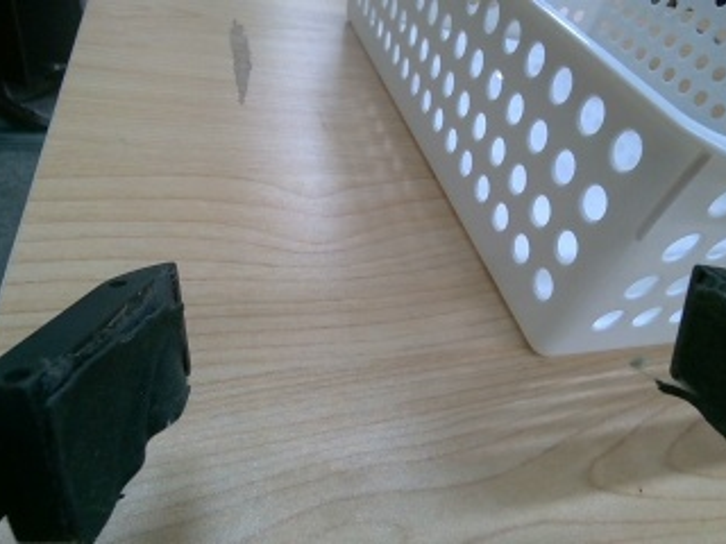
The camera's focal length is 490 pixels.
(1) Out of point [432, 91] and point [366, 266], which one is the farther away? Use a full sentence.
Solution: Between point [366, 266] and point [432, 91], the one that lies farther from the camera is point [432, 91].
(2) Is point [550, 293] set back farther from the camera than point [110, 329]? True or false?
Solution: true
(3) Would point [463, 370] be more than 26 cm from the camera in this shot? True or false?
Solution: false
(4) Given point [491, 116] and point [629, 454], return the one farther from the camera. Use a full sentence.
Solution: In this photo, of point [491, 116] and point [629, 454], the more distant one is point [491, 116].
(5) Calculate the distance from point [463, 370] to point [432, 91]. (Unit: centimeters) Use a full sentence.
Solution: The real-world distance between point [463, 370] and point [432, 91] is approximately 12.1 cm.
(6) How far do you reckon point [550, 293] is from point [629, 454], in centimeters? Use a full sentence.
Solution: Measured point to point, point [550, 293] and point [629, 454] are 5.1 cm apart.
